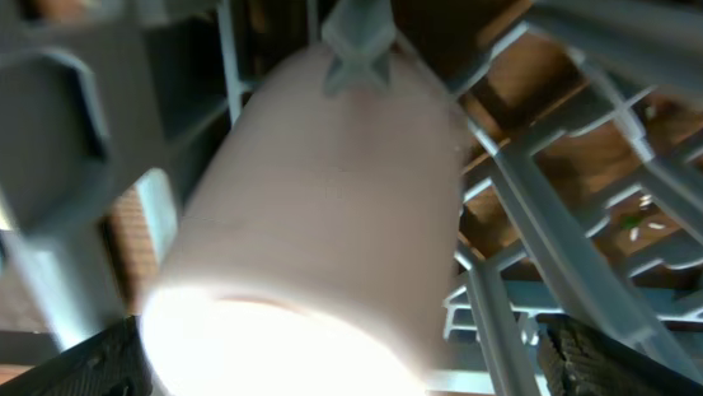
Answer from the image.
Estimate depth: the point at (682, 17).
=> roughly 7.2 centimetres
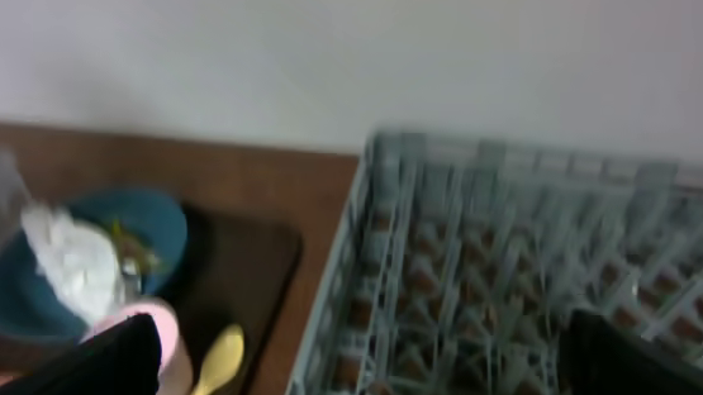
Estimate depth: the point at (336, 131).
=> roughly 61.2 centimetres
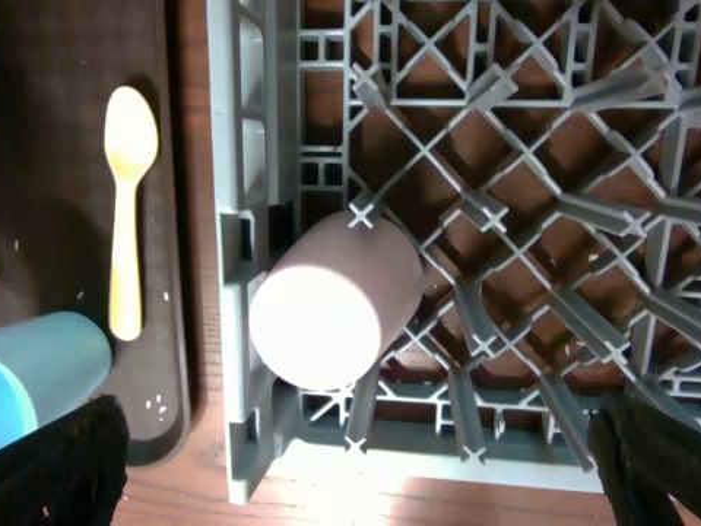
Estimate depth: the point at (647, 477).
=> roughly 7.5 centimetres
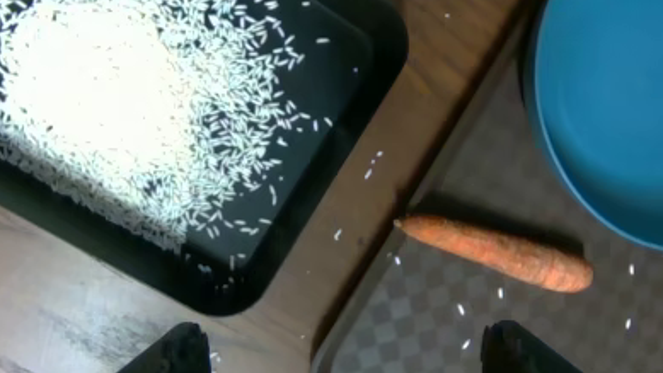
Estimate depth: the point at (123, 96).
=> roughly 30.3 centimetres
